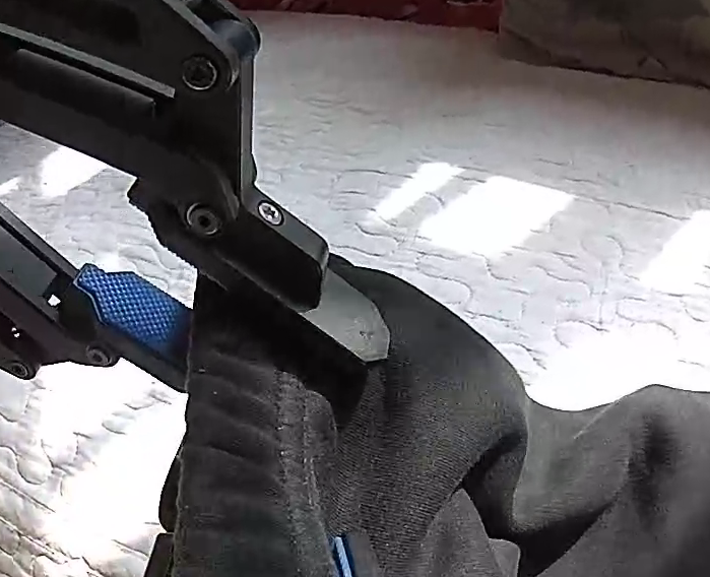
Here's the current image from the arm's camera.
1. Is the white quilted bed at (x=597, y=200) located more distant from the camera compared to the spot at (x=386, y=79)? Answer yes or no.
no
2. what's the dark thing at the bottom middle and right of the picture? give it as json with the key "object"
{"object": "dark grey fabric garment"}
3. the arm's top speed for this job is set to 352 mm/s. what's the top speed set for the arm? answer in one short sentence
the arm's top speed is set to 352 mm/s.
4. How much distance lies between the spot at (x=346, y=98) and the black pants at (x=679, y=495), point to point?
approximately 32.7 cm
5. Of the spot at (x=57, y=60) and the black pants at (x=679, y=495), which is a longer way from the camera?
the black pants at (x=679, y=495)
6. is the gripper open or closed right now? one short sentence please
i can't say for sure, because the fabric hides part of the fingers.
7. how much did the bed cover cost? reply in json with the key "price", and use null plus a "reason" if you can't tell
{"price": null, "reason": "can't tell the price from a photo"}
